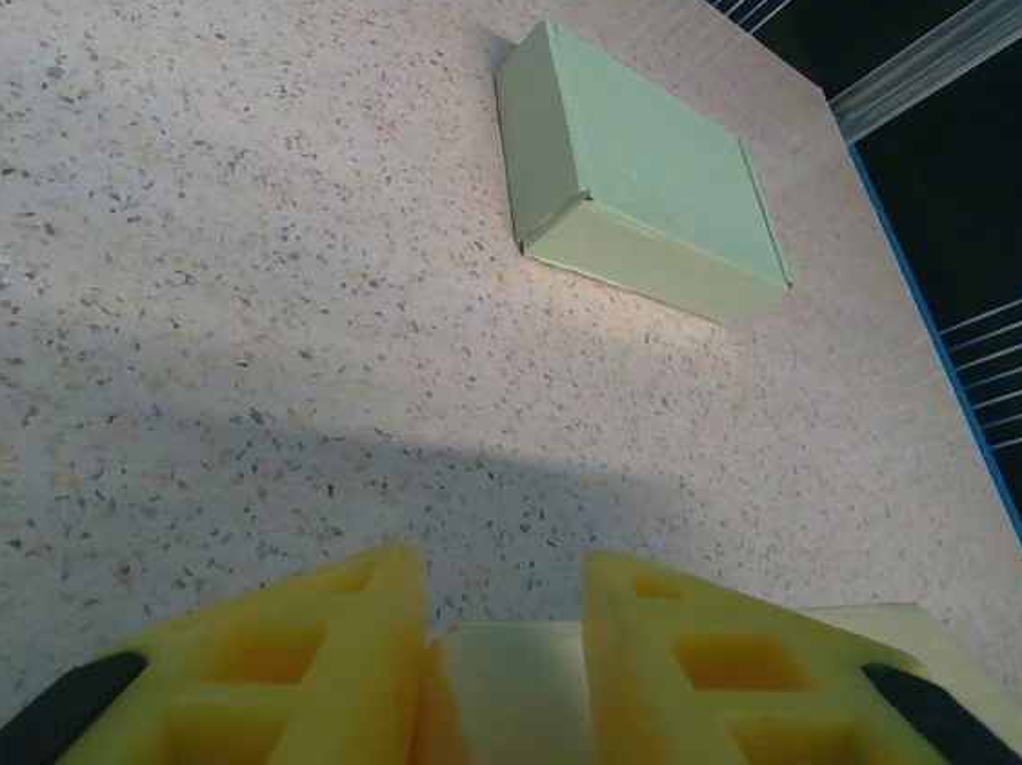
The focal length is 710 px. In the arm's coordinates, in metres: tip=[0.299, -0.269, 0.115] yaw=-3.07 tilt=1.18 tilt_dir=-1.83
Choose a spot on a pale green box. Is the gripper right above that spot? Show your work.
Pale green box: at (633, 191)
Spot straight below the gripper: (212, 672)
Gap right in the image ≈ 0.119 m
Gap up in the image ≈ 0.194 m
Image right, in the arm's axes = (cos(yaw), sin(yaw)) = (cos(-3.07), sin(-3.07)) = (-0.997, -0.072)
Image up, in the arm's axes = (-sin(yaw), cos(yaw)) = (0.072, -0.997)
Move = gap right * image right + gap up * image up = 0.119 * (-0.997, -0.072) + 0.194 * (0.072, -0.997) = (-0.105, -0.202) m
New position = tip + move = (0.299, -0.269) + (-0.105, -0.202) = (0.194, -0.471) m
Length of the move = sqrt((-0.105)^2 + (-0.202)^2) = 0.228 m
Lined up (within 0.02 m)? 0.228 >= 0.02, so no
